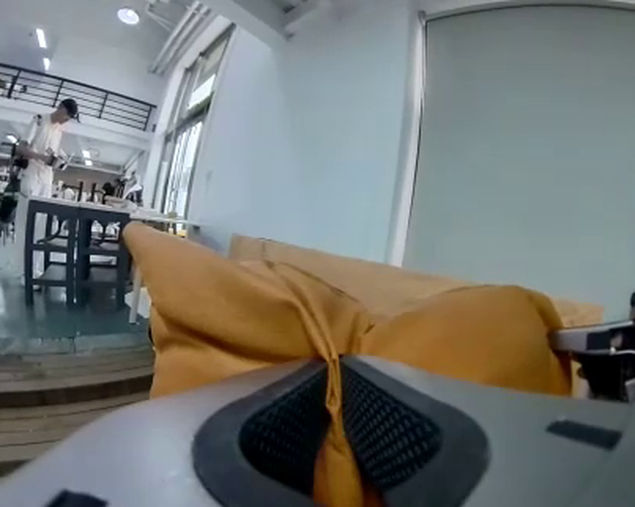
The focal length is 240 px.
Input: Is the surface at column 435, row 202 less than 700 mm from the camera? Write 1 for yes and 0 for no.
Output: 0
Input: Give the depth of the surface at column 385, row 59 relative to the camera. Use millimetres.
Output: About 1002 mm
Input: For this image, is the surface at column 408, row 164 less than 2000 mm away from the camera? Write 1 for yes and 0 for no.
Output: 1
